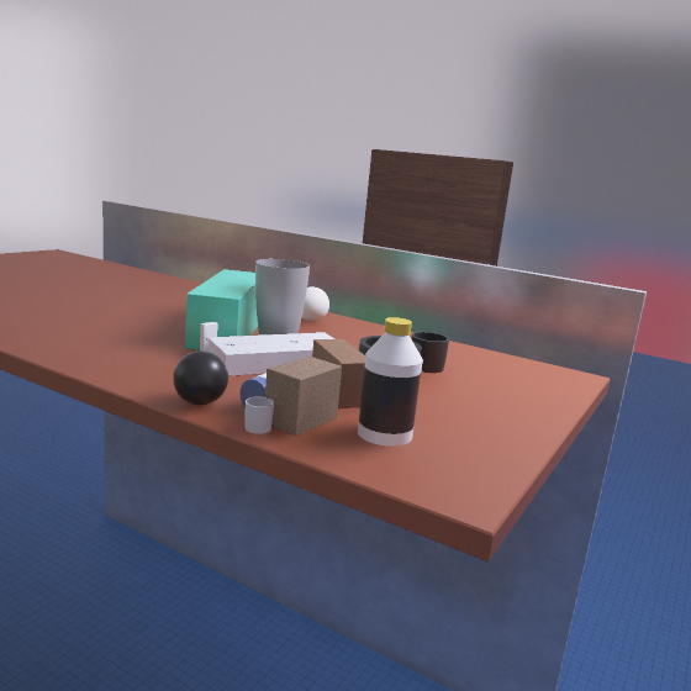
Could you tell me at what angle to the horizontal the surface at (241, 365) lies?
90 deg
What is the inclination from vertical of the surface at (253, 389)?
0 deg
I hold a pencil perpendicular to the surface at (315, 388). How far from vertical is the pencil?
90 deg
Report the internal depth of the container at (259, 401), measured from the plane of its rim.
3 centimeters
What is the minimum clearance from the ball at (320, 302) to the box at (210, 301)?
6 centimeters
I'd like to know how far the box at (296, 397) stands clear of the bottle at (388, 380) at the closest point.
3 centimeters
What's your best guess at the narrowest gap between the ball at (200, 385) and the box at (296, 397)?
6 centimeters
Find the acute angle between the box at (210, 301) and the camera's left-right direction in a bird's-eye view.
87 deg
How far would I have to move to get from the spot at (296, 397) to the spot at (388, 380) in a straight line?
10 centimeters
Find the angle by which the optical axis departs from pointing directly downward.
74 deg
